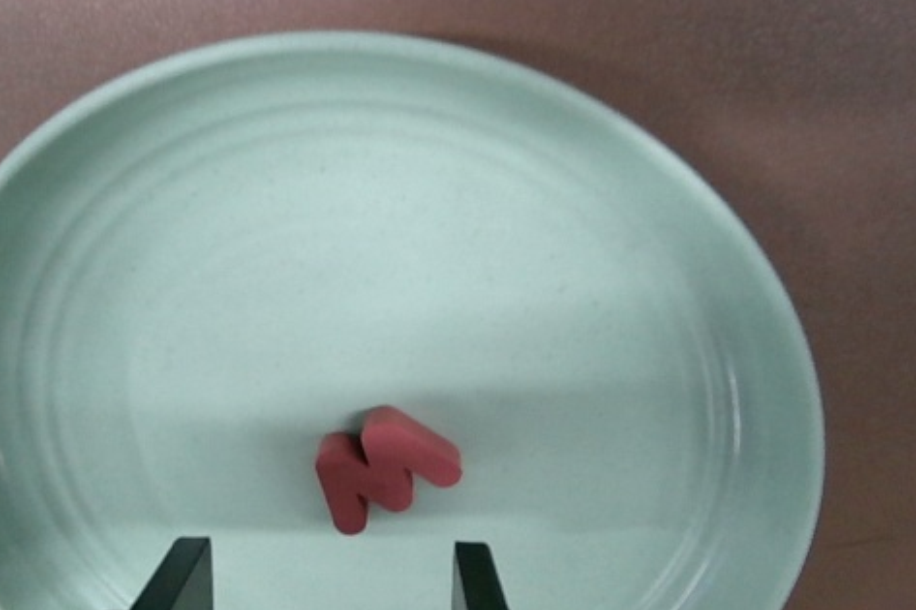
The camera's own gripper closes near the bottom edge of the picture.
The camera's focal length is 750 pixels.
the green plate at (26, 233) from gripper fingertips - 4.1 inches
